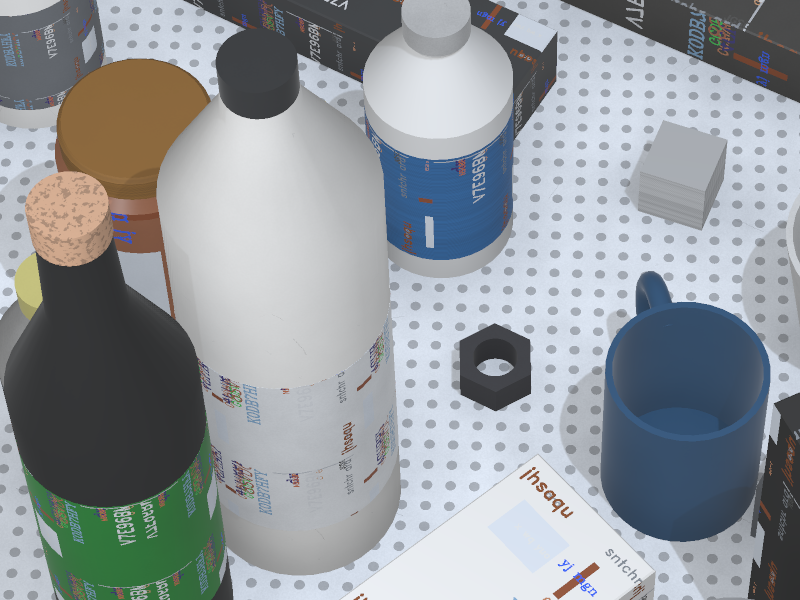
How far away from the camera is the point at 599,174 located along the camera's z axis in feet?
4.924

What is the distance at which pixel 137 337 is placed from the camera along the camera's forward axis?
118.6cm

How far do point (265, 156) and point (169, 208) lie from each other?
56 mm

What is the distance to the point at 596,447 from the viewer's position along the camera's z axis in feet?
4.649

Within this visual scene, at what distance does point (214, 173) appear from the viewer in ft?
3.865

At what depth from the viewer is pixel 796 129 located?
1.512 meters

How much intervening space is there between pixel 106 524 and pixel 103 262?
145mm

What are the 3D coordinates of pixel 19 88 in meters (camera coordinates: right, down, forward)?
(-0.181, -0.101, 1.499)

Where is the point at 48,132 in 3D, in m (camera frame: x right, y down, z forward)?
(-0.170, -0.081, 1.524)

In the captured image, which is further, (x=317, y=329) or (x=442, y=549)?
(x=442, y=549)

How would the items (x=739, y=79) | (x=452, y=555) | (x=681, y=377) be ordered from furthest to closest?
(x=739, y=79) > (x=681, y=377) > (x=452, y=555)

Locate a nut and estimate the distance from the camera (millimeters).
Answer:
(495, 348), 1438 millimeters

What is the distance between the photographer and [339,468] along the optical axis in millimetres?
1318

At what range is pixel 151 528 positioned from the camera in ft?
4.117

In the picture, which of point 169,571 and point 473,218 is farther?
point 473,218

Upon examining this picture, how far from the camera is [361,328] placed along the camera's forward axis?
4.093ft

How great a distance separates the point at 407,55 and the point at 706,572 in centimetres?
26.1

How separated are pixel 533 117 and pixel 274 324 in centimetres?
33.8
